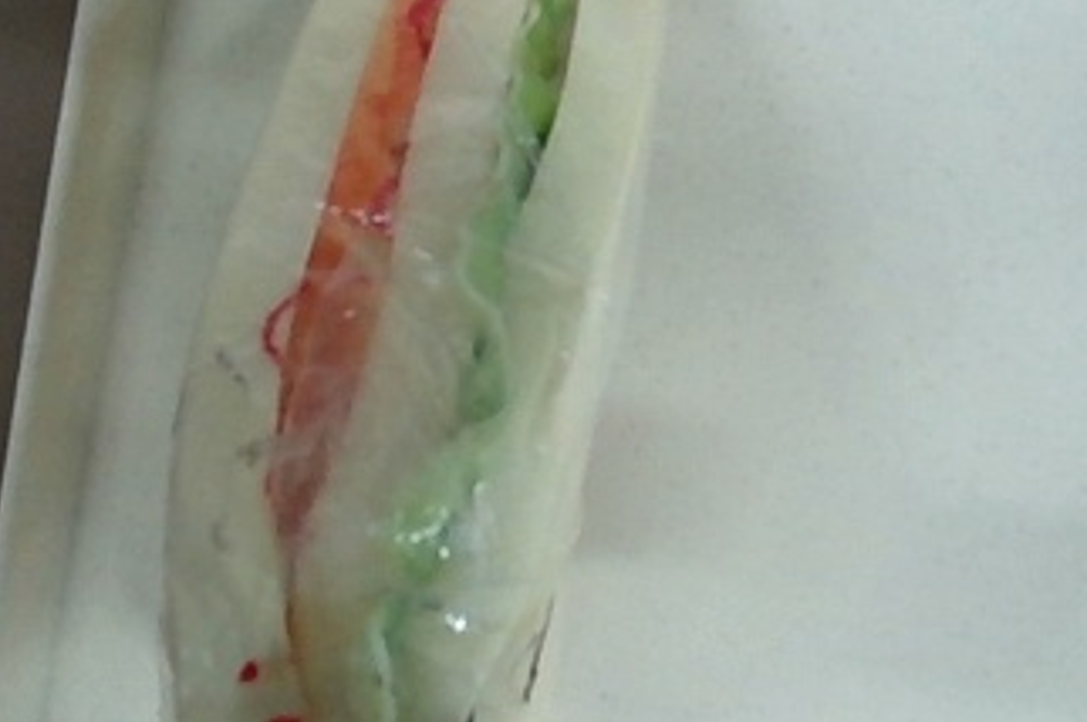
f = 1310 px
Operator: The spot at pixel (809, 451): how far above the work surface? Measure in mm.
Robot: Roughly 0 millimeters
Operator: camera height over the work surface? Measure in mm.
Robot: Roughly 217 millimeters
